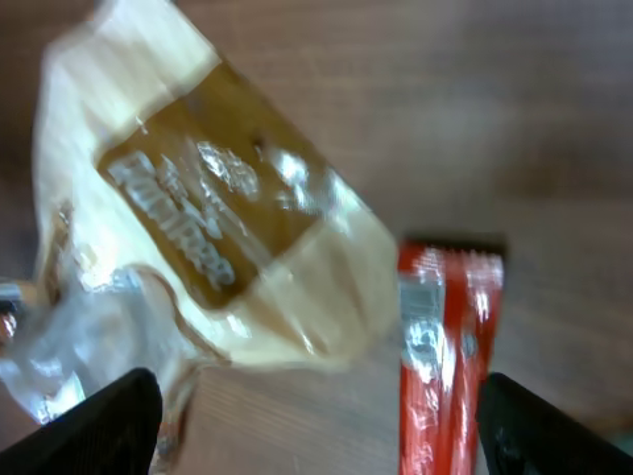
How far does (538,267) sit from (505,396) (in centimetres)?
6.5

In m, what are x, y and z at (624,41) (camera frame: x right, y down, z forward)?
(0.079, -0.050, 0.107)

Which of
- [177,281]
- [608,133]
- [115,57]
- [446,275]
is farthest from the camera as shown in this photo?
[177,281]

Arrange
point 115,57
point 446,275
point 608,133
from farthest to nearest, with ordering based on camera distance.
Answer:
point 115,57
point 446,275
point 608,133

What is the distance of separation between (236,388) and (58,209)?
125 mm

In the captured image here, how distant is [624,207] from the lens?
11.8 cm

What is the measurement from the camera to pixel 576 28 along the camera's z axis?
11.0 centimetres

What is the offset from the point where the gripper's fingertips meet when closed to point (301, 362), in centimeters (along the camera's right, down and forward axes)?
(-0.7, 1.9, 8.8)

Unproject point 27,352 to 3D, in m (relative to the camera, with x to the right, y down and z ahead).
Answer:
(-0.151, 0.060, 0.222)

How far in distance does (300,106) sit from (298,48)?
19 mm

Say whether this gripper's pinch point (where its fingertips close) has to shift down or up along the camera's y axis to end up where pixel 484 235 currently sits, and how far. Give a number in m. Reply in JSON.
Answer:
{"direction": "up", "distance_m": 0.035}

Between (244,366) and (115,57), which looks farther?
(244,366)

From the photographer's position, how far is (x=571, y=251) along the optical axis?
12.7cm

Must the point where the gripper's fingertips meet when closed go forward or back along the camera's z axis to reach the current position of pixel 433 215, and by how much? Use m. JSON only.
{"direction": "forward", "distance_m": 0.046}

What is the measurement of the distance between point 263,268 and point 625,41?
0.450ft

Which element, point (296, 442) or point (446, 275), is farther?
point (296, 442)

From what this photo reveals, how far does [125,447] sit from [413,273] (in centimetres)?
9.8

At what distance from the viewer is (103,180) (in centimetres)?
19.5

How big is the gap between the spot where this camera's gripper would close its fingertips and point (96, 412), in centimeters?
4.5

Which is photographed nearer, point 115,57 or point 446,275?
point 446,275

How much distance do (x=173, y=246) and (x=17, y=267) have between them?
0.399ft

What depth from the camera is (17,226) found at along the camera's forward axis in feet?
0.76

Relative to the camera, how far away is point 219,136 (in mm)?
164

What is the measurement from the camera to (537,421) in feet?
0.23

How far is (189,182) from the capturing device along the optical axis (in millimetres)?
177

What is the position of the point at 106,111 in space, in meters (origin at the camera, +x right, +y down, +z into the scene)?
(-0.090, -0.054, 0.182)

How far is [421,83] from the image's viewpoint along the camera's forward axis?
13.0 cm
